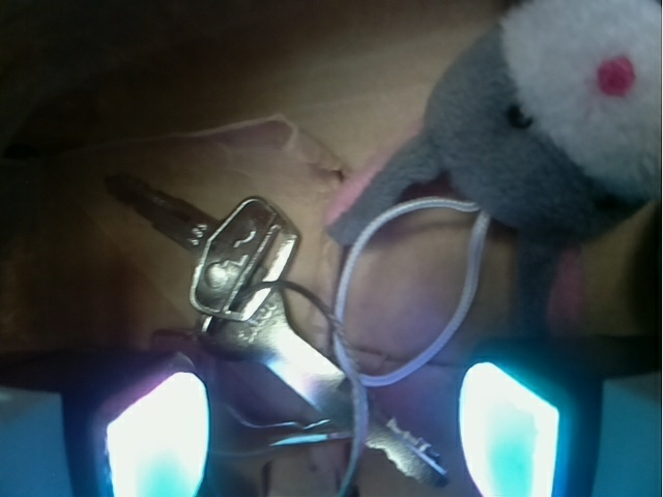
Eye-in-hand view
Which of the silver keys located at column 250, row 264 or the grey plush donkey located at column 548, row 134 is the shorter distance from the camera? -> The grey plush donkey
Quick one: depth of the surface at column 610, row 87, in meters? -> About 0.033 m
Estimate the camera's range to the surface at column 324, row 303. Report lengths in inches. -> About 3.0 in
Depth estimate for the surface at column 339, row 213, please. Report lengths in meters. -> About 0.063 m
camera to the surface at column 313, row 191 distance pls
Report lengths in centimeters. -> About 7.7 cm
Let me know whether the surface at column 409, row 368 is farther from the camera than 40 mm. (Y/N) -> Y
